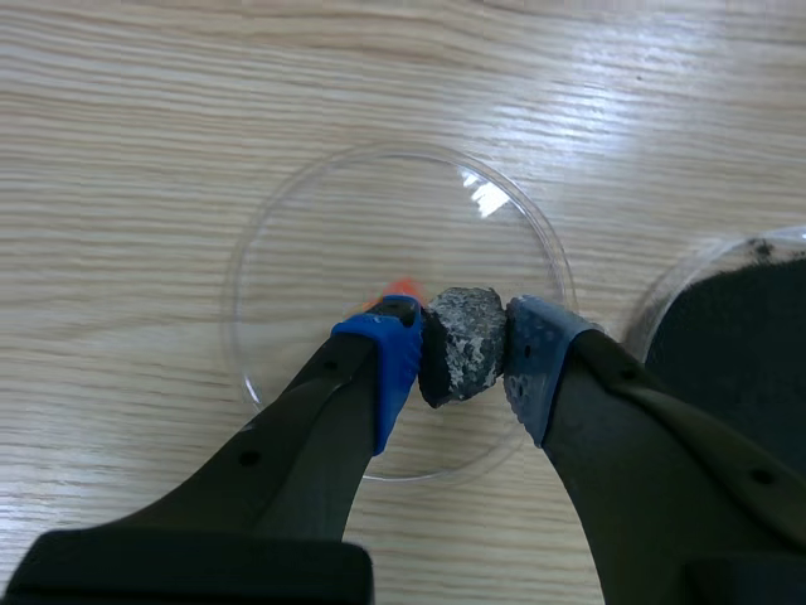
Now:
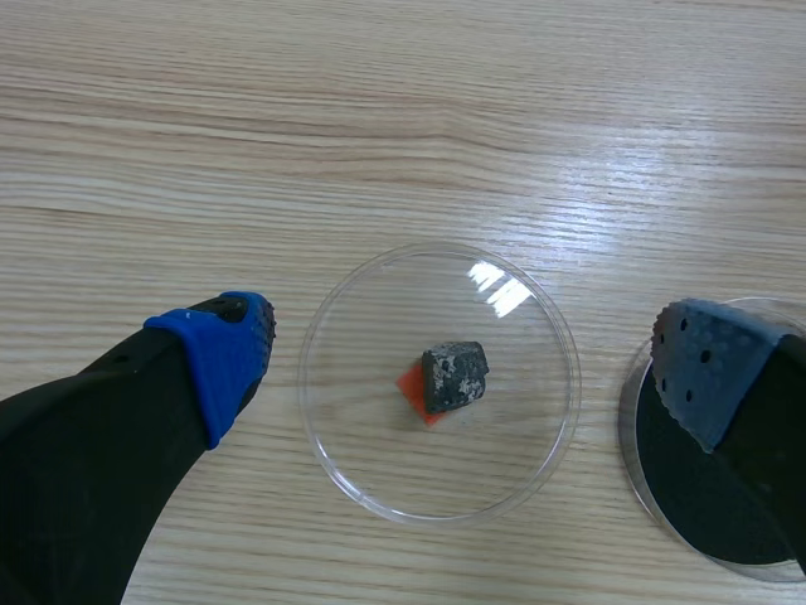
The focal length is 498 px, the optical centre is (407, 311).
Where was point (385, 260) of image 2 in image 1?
[339, 161]
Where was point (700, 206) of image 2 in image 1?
[753, 100]
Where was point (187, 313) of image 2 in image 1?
on the gripper
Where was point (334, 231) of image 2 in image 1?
[271, 119]
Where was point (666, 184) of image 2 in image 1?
[714, 68]
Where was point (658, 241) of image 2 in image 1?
[691, 147]
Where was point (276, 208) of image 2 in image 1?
[191, 84]
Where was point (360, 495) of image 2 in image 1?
hidden
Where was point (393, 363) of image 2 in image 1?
[347, 296]
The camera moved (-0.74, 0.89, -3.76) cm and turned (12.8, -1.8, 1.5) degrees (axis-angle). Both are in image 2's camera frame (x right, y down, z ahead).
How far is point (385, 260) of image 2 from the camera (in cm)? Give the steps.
In image 1: (339, 161)
Lens distortion: small
Corrected for the turn = (339, 161) rotated by (-12.8, 1.8, -1.5) degrees = (355, 278)
Shift in x = 355 - 385 = -30 px
Pixels from centre = 355 - 407 = -52 px
Depth = (focal length · move right - pixels from centre · move ahead) / shift = (498 · (-0.74) - (-52) · (-3.76)) / (-30) = (-368.52 - 195.52) / (-30) = -564.04 / (-30) = 18.8 cm
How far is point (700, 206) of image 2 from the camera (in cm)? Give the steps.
In image 1: (753, 100)
Lens distortion: small
Corrected for the turn = (753, 100) rotated by (-12.8, 1.8, -1.5) degrees = (748, 210)
Shift in x = 748 - 700 = 48 px
Pixels from centre = 748 - 407 = 341 px
Depth = (focal length · move right - pixels from centre · move ahead) / shift = (498 · (-0.74) - 341 · (-3.76)) / 48 = (-368.52 - (-1282.16)) / 48 = 913.64 / 48 = 19.0 cm
